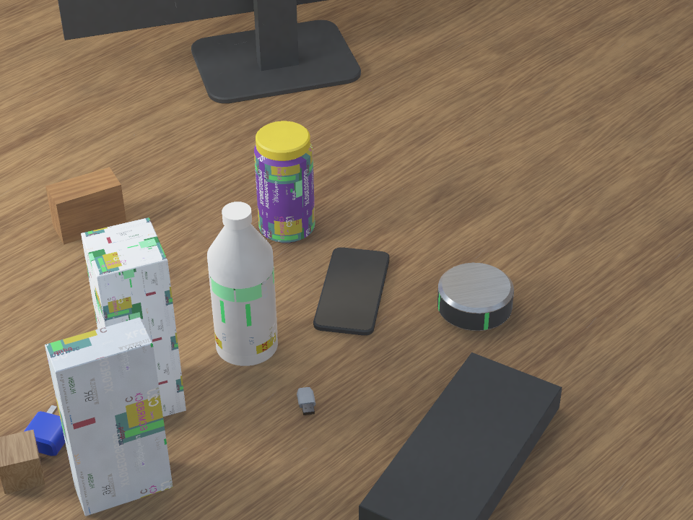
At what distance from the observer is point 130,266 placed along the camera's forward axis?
127.4 centimetres

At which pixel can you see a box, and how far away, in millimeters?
[137,292], 1293 millimeters

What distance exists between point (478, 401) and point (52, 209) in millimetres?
583

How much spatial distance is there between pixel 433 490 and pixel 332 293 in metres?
0.328

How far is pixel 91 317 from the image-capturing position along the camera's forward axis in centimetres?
152.8

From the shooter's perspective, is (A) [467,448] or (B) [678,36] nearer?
(A) [467,448]

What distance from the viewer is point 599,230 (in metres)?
1.639

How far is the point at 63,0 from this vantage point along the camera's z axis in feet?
5.835

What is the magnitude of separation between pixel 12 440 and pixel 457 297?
0.501 meters

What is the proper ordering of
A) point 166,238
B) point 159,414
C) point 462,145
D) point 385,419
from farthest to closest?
point 462,145 → point 166,238 → point 385,419 → point 159,414

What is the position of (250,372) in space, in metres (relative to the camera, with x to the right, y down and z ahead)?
(-0.104, 0.122, 1.459)

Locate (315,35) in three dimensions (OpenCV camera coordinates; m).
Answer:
(-0.045, -0.330, 1.977)

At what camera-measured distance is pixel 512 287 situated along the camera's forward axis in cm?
151.2

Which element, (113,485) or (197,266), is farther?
(197,266)

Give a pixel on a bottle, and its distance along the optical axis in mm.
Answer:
(242,289), 1395 mm

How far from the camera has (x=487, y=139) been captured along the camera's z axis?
178.9 cm

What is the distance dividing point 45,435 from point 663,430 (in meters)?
0.630

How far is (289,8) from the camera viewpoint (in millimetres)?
1853

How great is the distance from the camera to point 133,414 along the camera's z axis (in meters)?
1.251
